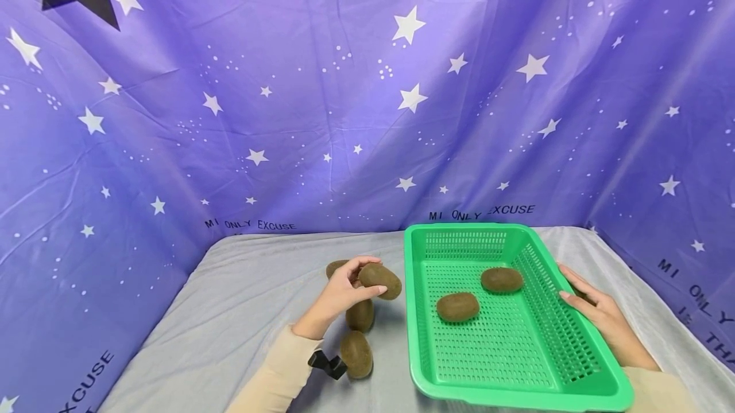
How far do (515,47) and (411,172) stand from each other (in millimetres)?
297

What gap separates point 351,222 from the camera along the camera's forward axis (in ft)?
2.294

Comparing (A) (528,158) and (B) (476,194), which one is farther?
(B) (476,194)

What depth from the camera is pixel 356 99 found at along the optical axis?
19.62 inches

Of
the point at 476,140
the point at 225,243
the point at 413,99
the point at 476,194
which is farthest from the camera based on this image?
the point at 225,243

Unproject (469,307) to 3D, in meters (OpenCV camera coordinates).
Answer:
(0.191, 0.203, 0.484)

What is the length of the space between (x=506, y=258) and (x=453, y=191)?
0.664ft

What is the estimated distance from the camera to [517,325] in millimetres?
491

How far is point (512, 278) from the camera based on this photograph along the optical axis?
529 millimetres

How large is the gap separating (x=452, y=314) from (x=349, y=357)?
0.651ft

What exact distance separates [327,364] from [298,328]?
0.229 ft

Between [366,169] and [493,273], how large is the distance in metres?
0.347

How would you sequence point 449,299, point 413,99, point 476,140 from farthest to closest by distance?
point 476,140 > point 449,299 > point 413,99

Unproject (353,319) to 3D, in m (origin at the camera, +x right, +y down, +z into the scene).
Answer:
(-0.019, 0.234, 0.501)

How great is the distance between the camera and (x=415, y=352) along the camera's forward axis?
0.382 meters

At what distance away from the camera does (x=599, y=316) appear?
0.383 metres

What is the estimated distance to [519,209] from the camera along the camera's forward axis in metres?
0.661

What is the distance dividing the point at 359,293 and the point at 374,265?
0.187ft

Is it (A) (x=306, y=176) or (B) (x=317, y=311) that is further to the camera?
(A) (x=306, y=176)

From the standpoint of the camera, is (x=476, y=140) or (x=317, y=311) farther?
(x=476, y=140)

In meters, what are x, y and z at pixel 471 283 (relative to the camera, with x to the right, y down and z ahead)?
(0.231, 0.183, 0.573)

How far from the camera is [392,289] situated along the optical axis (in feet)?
1.397

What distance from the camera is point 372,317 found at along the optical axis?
1.698ft
